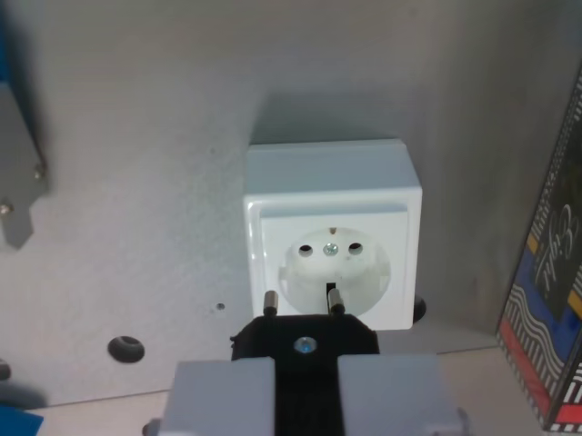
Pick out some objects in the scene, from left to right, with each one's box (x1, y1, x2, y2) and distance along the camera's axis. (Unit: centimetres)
- white power socket: [245, 140, 422, 330]; 18.5 cm
- colorful patterned box: [497, 71, 582, 433]; 22.7 cm

